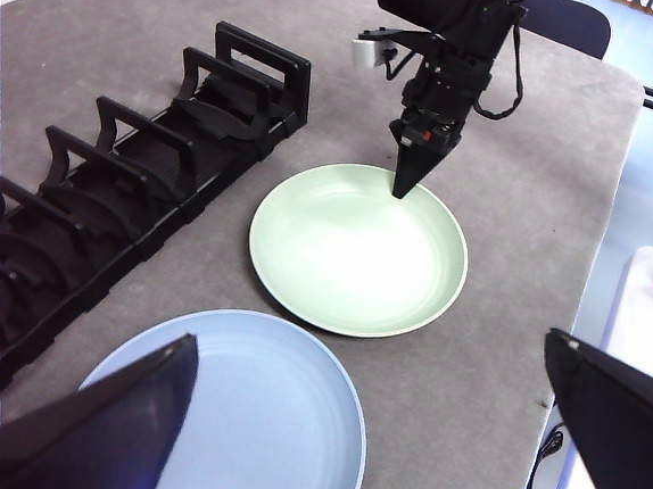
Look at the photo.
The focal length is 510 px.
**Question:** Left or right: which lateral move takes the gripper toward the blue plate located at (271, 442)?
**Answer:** left

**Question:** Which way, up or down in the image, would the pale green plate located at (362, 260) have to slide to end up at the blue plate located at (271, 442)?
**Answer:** down

